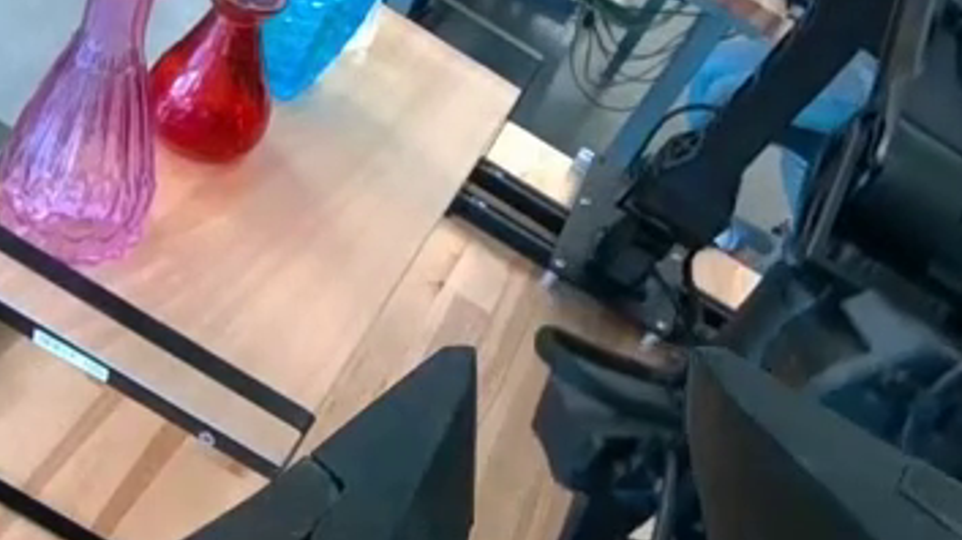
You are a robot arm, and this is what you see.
Q1. If only the right half of the picture were blacked out, would the red vase seen at (211, 80) be mostly blacked out too?
A1. no

Q2. Which edge of the red vase seen at (211, 80), left or right as the camera sees it, should a person grab to hold it at the end farthest from the gripper?
A2. left

